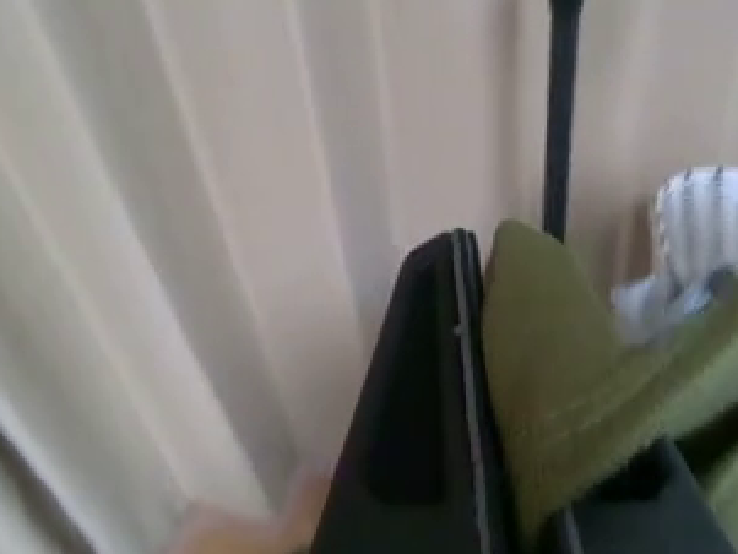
Query: Which object lies further away from the lens, the surface at (30, 410) or the surface at (226, 37)?
a. the surface at (226, 37)
b. the surface at (30, 410)
Result: b. the surface at (30, 410)
Query: Estimate the distance from the camera to the surface at (273, 312).
a. 55.9in
b. 38.1in
Result: b. 38.1in
Query: Estimate the distance from the camera to the surface at (15, 94).
a. 27.1in
b. 46.9in
Result: a. 27.1in
Query: Estimate depth: the surface at (641, 163).
a. 39.6in
b. 26.8in
Result: a. 39.6in
